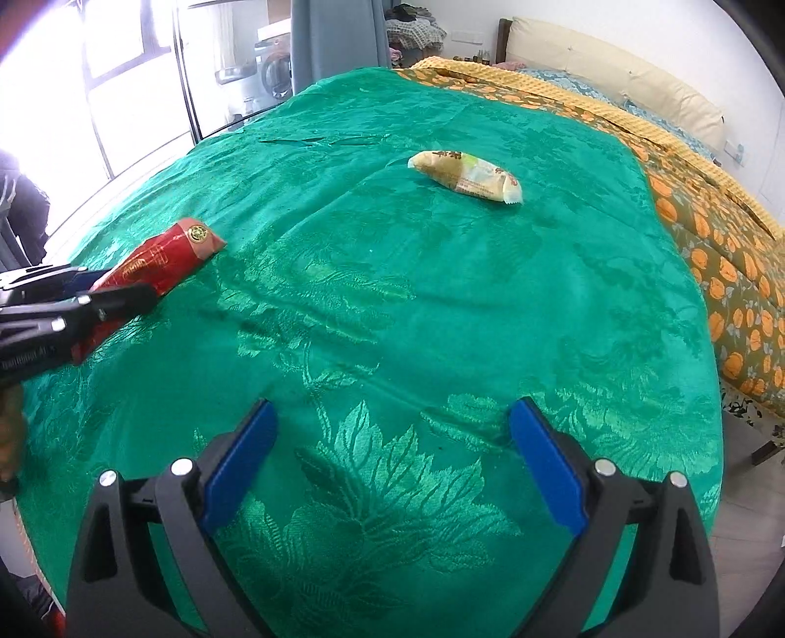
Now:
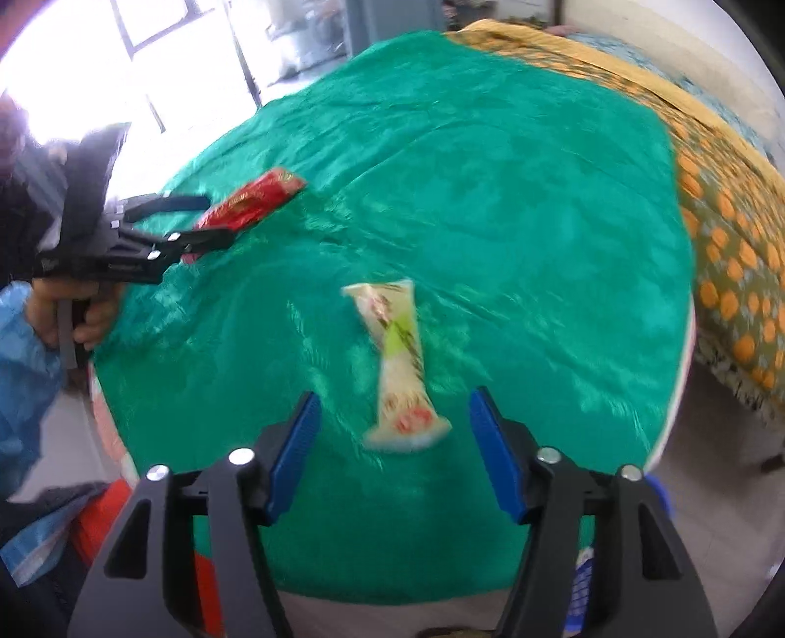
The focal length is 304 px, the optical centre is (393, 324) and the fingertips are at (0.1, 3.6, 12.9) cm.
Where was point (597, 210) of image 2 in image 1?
[603, 256]
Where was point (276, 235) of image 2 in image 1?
[180, 318]
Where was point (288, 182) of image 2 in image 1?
[202, 240]
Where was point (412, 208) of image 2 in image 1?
[367, 272]
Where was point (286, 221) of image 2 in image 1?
[193, 297]
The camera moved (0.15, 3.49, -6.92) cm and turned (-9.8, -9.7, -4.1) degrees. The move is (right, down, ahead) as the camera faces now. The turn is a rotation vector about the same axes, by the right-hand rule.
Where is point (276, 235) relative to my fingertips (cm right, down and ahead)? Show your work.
Match in image 1: (180, 318)
Lens distortion: too large to triangulate
Depth ≈ 22.2 cm
Right of the camera ≈ -9.3 cm
Down from the camera ≈ -7.1 cm
From the fingertips = (right, down, depth) - fingertips = (-9.3, -7.1, 22.2) - (0.1, 3.6, 12.9) = (-9.4, -10.7, 9.3) cm
Is that point where the fingertips would close? no
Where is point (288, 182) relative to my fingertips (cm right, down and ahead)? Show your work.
Match in image 1: (202, 240)
Lens distortion: too large to triangulate
Depth ≈ 23.3 cm
Right of the camera ≈ -9.1 cm
Down from the camera ≈ -12.4 cm
From the fingertips = (right, down, depth) - fingertips = (-9.1, -12.4, 23.3) - (0.1, 3.6, 12.9) = (-9.2, -16.0, 10.4) cm
Is that point where the fingertips would close? no
